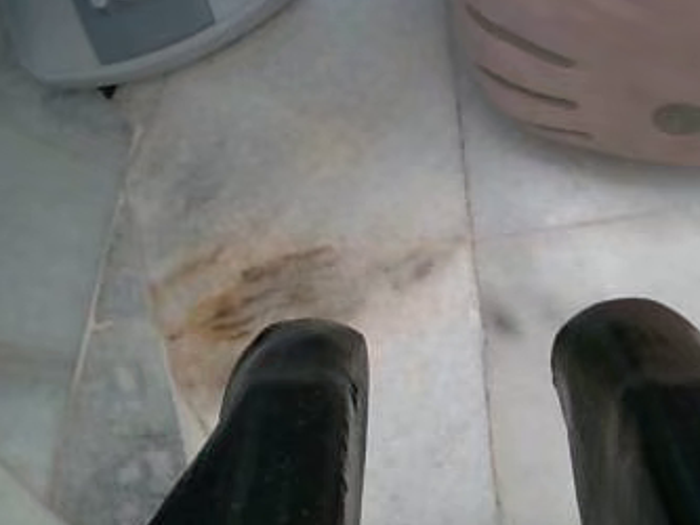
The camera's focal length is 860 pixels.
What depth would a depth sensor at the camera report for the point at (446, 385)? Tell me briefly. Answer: The distance from the camera to the point at (446, 385) is 62.9 cm.
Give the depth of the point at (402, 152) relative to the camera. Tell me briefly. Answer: Measured from the camera, the point at (402, 152) is 64.0 cm away.
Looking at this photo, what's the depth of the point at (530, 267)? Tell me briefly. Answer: The range from the camera to the point at (530, 267) is 61.9 cm.
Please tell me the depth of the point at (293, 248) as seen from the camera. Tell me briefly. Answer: The camera sees the point at (293, 248) at a depth of 65.2 cm.
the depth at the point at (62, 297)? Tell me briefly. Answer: The distance between the lens and the point at (62, 297) is 69.0 cm.
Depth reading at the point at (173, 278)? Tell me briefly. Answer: Seen from the camera, the point at (173, 278) lies at a depth of 67.1 cm.
